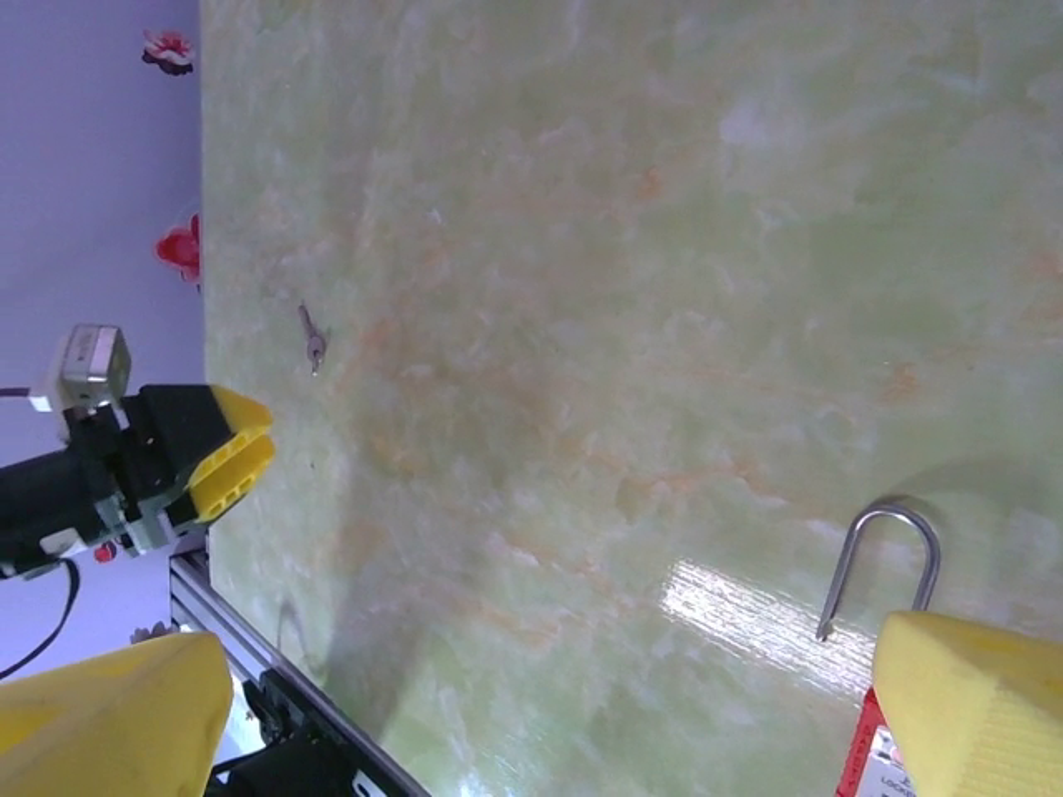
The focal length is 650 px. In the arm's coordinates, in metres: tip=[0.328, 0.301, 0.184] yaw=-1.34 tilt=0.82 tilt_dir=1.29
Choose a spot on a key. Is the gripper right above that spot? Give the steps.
Key: pixel (311, 341)
Spot straight below the gripper: (888, 476)
Error right in the image ≈ -0.362 m
Error up in the image ≈ 0.057 m
Image right, in the arm's axes = (cos(yaw), sin(yaw)) = (cos(-1.34), sin(-1.34)) = (0.229, -0.973)
Image up, in the arm's axes = (-sin(yaw), cos(yaw)) = (0.973, 0.229)
Move = error right × image right + error up × image up = -0.362 × (0.229, -0.973) + 0.057 × (0.973, 0.229) = (-0.027, 0.365) m
New position = tip + move = (0.328, 0.301) + (-0.027, 0.365) = (0.301, 0.666) m
Length of the move = √((-0.027)² + 0.365²) = 0.366 m
Lined up (within 0.02 m)? 0.366 ≥ 0.02, so no
